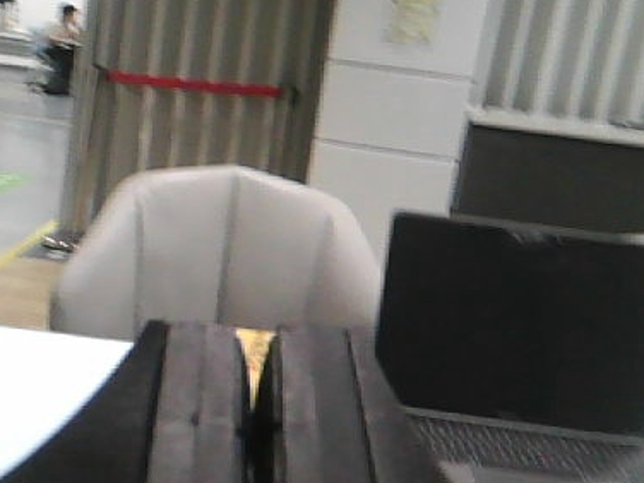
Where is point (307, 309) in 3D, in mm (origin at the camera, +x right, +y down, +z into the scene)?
(-21, 97, 1219)

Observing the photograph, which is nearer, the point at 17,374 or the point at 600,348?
the point at 17,374

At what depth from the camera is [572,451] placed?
854mm

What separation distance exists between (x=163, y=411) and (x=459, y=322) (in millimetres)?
818

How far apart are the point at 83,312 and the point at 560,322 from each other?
1.995 feet

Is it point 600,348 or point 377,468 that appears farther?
point 600,348

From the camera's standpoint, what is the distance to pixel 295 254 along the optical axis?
1228 millimetres

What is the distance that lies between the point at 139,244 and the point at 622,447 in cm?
67.7

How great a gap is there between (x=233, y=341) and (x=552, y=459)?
0.778 meters

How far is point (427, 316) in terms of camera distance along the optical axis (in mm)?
891

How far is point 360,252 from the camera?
1.230 metres

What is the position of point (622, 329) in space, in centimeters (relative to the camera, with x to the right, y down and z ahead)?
(30.8, 9.0, 90.5)

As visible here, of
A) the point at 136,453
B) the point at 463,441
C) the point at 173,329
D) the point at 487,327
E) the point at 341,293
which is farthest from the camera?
the point at 341,293

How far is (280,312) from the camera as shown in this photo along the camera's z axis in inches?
48.28

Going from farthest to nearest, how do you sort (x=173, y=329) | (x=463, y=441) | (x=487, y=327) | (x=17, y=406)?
(x=487, y=327) > (x=463, y=441) > (x=17, y=406) > (x=173, y=329)

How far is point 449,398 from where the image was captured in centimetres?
89.9

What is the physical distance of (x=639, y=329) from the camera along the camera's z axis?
2.973 feet

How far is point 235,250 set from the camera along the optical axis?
1.236 metres

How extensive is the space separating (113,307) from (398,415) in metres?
1.110

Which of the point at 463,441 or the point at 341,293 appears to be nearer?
the point at 463,441

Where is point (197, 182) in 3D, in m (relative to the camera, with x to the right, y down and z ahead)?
(-0.187, -0.089, 1.255)

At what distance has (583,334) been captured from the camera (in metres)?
0.903

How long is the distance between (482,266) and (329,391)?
806 mm
